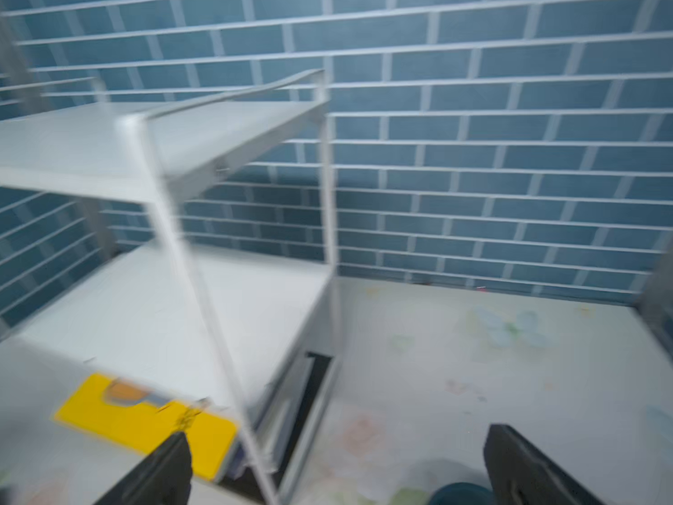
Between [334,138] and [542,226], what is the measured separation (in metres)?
0.397

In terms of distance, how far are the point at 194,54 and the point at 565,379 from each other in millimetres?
787

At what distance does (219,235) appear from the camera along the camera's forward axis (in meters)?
0.748

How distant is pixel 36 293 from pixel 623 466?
1.065 m

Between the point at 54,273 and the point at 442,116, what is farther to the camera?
the point at 54,273

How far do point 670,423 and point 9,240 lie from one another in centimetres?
115.3

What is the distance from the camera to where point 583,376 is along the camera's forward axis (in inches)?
17.82

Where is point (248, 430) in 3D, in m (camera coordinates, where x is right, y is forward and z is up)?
(-0.069, 0.232, -0.130)

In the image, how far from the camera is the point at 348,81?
51.3 cm

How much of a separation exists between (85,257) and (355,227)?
689mm

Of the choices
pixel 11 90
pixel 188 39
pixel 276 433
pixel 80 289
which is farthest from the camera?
pixel 11 90

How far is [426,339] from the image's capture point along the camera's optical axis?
1.694 feet

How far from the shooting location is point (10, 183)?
6.65 inches

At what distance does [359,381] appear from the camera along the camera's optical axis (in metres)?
0.453

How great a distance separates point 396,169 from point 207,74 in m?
0.382

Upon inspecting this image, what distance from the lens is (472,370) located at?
46.5 cm

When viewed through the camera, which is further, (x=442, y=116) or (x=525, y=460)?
(x=442, y=116)

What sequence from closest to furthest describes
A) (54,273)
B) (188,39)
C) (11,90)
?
(188,39), (11,90), (54,273)

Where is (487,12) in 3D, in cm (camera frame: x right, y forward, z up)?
(20.2, 42.4, 29.9)

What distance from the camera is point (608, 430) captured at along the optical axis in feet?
1.270

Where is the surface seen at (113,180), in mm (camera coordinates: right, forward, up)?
(-106, 145, 32)

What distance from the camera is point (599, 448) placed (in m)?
0.370

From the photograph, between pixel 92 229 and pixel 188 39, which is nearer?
pixel 188 39
